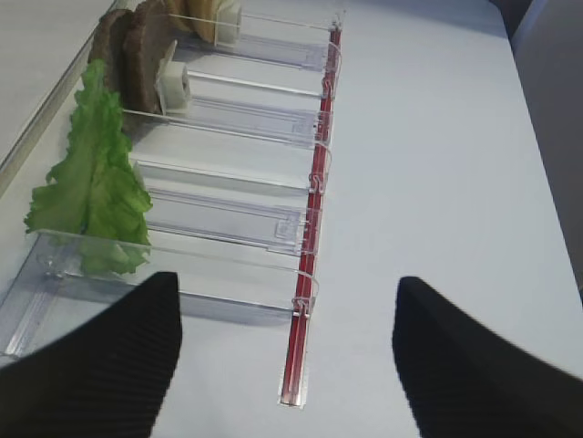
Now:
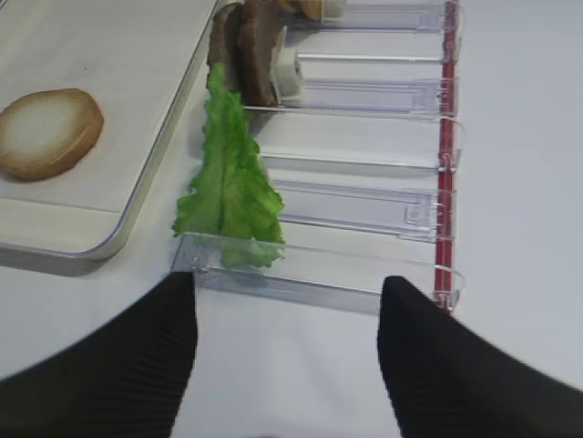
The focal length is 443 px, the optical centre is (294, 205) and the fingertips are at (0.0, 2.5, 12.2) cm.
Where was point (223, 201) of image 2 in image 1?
[89, 201]
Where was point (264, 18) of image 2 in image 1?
[154, 30]
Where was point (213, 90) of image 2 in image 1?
[87, 82]
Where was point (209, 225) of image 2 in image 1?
[69, 225]
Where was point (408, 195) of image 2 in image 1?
[280, 212]
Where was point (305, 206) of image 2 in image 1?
[179, 216]
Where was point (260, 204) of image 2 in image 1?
[127, 204]
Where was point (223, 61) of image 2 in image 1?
[105, 61]
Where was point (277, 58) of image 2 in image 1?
[164, 69]
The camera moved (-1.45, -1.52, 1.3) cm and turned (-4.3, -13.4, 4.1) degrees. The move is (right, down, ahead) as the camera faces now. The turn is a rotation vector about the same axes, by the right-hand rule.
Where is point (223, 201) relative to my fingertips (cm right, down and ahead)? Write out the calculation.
Same point in image 1: (89, 201)
Lens distortion: small
With the camera's turn undone = (89, 201) rotated by (4.3, 13.4, -4.1) degrees = (203, 179)
Disparity in y = 179 - 201 = -22 px
Pixels from centre = 179 - 205 = -26 px
Depth = (focal length · move down - pixels from centre · move ahead) / disparity = (443 · (-1.52) - (-26) · 1.3) / (-22) = (-673.36 - (-33.8)) / (-22) = -639.56 / (-22) = 29.1 cm
Right of the camera = (x - centre x) · depth / focal length = (223 - 294) · 29.1 / 443 = -4.7 cm
Down from the camera = (y - centre y) · depth / focal length = (201 - 205) · 29.1 / 443 = -0.3 cm
Offset = (right, down, depth) - fingertips = (-4.7, -0.3, 29.1) - (0.0, 2.5, 12.2) = (-4.7, -2.8, 16.9) cm
Is that point where the fingertips would close? no
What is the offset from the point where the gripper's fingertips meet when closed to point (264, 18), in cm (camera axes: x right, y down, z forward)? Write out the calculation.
Same point in image 1: (154, 30)
Lens distortion: small
With the camera's turn undone = (154, 30) rotated by (4.3, 13.4, -4.1) degrees = (246, 7)
Disparity in x = 246 - 264 = -18 px
Pixels from centre = 246 - 294 = -48 px
Depth = (focal length · move right - pixels from centre · move ahead) / disparity = (443 · (-1.45) - (-48) · 1.3) / (-18) = (-642.35 - (-62.4)) / (-18) = -579.95 / (-18) = 32.2 cm
Right of the camera ≈ -2.1 cm
Down from the camera ≈ -13.4 cm
Offset = (right, down, depth) - fingertips = (-2.1, -13.4, 32.2) - (0.0, 2.5, 12.2) = (-2.1, -15.9, 20.0) cm
Is that point where the fingertips would close? no
